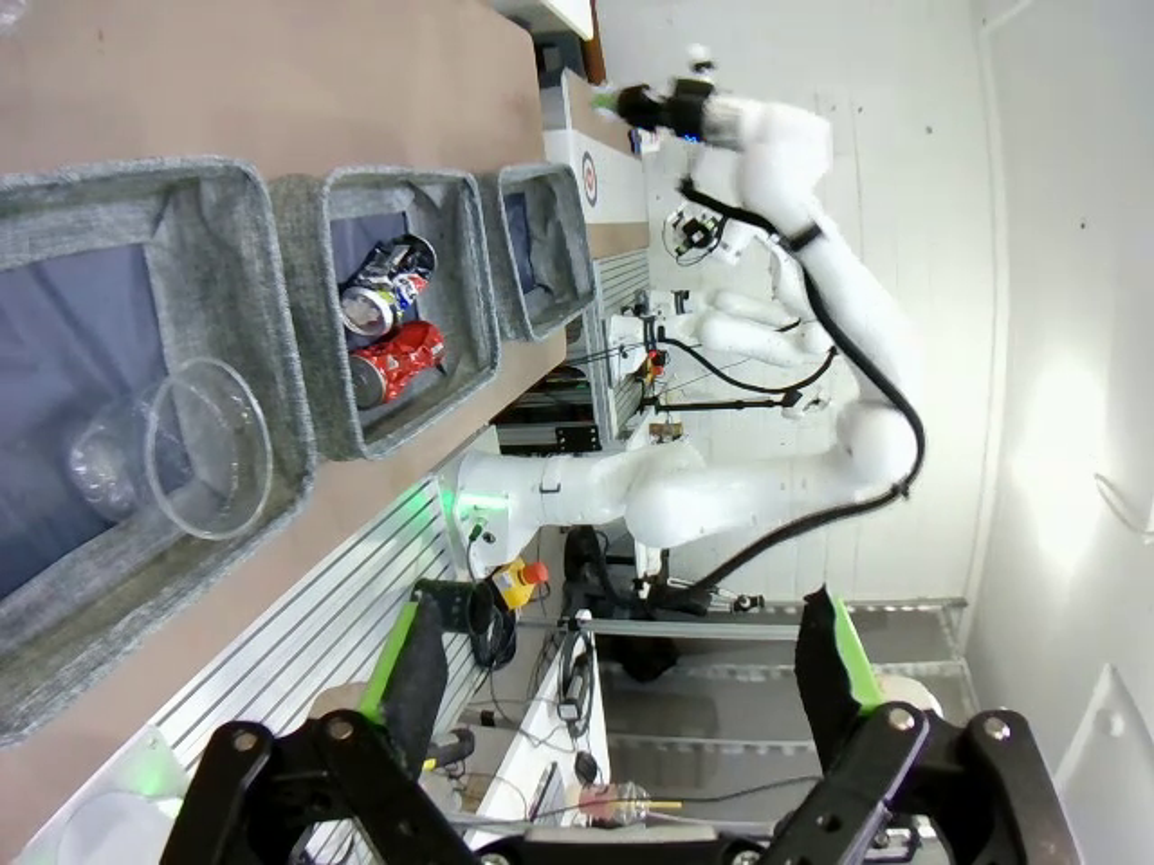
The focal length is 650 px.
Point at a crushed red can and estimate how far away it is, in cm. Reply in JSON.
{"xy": [383, 368], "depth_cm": 53.4}
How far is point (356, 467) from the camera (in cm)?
57.9
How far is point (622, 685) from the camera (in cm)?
371.3
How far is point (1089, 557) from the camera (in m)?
2.225
